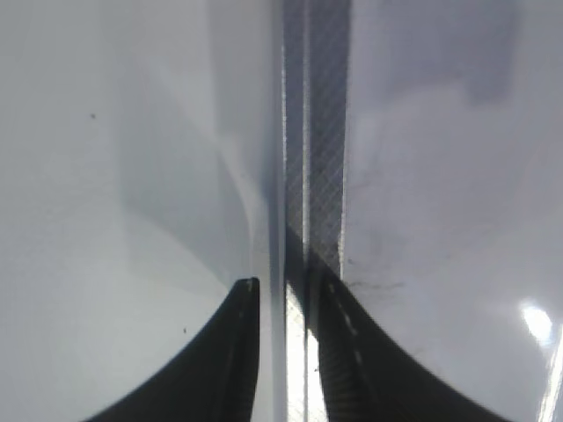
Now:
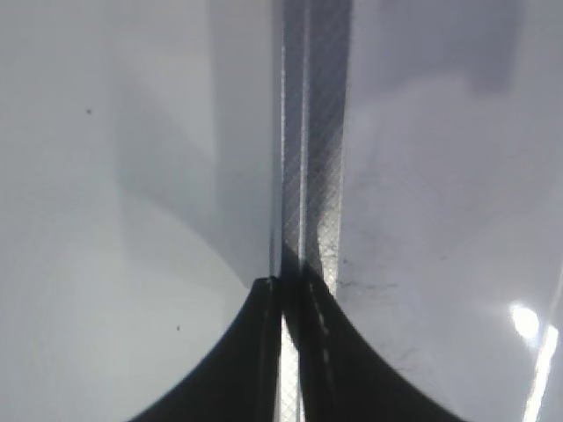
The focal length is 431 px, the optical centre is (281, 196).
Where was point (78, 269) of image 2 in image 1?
[85, 272]
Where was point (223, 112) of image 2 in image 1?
[225, 114]
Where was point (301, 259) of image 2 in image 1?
[305, 259]
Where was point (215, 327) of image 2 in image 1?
hidden
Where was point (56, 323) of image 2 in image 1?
[64, 326]
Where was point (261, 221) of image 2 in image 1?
[265, 222]
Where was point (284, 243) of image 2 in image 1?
[288, 243]
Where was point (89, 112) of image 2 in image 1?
[93, 117]
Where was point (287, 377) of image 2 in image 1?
[295, 379]
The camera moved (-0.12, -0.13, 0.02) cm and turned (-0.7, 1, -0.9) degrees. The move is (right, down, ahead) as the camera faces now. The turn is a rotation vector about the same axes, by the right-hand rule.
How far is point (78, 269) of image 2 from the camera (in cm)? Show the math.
Same point in image 1: (85, 272)
Lens distortion: small
With the camera's turn undone = (85, 272) rotated by (0.7, -1, 0.9) degrees = (75, 264)
Shift in y = 264 - 269 = -5 px, too small to triangulate
Estimated depth: about 12.0 cm
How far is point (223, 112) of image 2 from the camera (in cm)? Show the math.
Same point in image 1: (225, 114)
Lens distortion: small
With the camera's turn undone = (225, 114) rotated by (0.7, -1, 0.9) degrees = (219, 107)
Shift in y = 107 - 112 = -5 px, too small to triangulate
Estimated depth: about 10.9 cm
